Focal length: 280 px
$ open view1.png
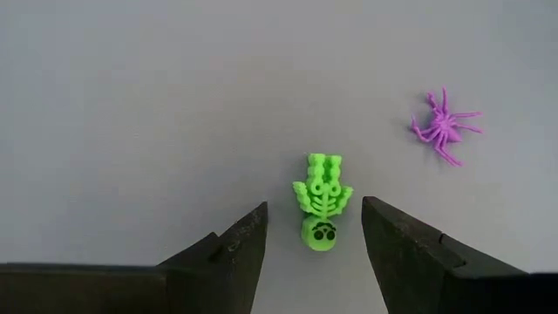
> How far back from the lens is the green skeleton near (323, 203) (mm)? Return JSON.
{"result_mm": 104}
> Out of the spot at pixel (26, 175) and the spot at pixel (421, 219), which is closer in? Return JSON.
{"result": "spot at pixel (26, 175)"}
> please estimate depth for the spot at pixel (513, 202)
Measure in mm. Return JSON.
{"result_mm": 145}
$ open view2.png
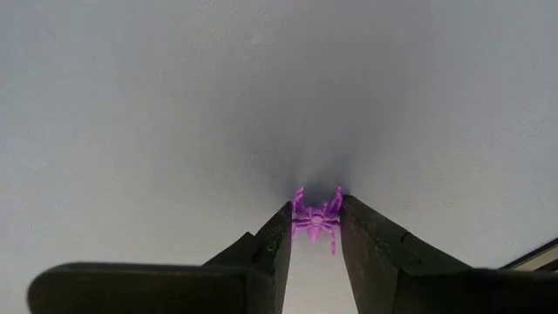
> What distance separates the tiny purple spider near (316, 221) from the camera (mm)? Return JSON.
{"result_mm": 114}
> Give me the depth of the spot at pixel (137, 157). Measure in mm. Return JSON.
{"result_mm": 108}
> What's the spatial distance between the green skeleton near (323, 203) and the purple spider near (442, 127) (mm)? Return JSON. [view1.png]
{"result_mm": 65}
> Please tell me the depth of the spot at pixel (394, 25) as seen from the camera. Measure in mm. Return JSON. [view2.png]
{"result_mm": 91}
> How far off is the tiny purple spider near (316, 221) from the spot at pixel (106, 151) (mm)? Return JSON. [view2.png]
{"result_mm": 86}
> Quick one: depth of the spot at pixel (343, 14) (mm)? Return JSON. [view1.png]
{"result_mm": 122}
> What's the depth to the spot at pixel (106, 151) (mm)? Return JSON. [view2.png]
{"result_mm": 107}
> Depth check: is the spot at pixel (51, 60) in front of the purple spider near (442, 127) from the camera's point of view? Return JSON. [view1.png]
{"result": true}
